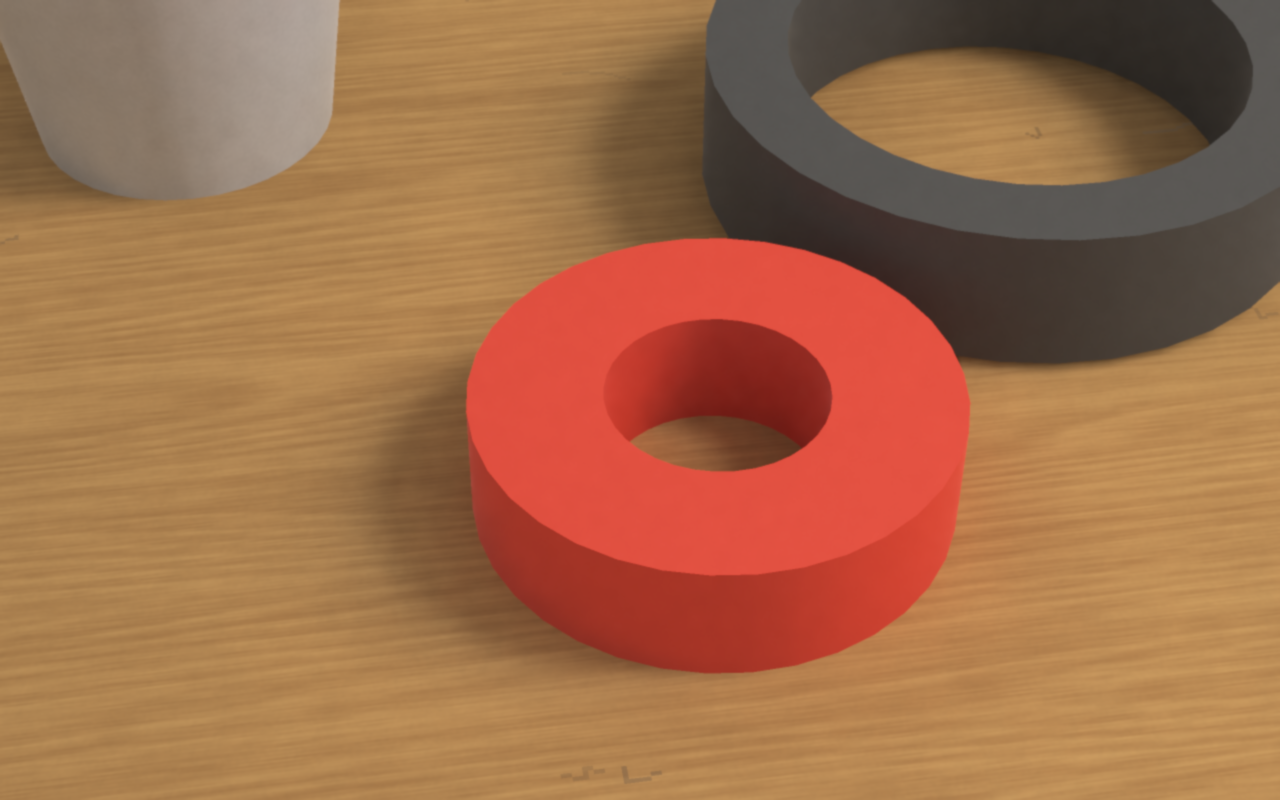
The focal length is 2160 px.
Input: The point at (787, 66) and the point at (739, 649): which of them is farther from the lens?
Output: The point at (787, 66).
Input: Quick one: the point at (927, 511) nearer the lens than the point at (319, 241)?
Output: Yes.
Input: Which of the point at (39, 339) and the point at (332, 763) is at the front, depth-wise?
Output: The point at (332, 763).
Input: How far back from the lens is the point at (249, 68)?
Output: 35.1 centimetres.
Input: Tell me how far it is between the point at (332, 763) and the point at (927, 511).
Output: 8.4 centimetres.
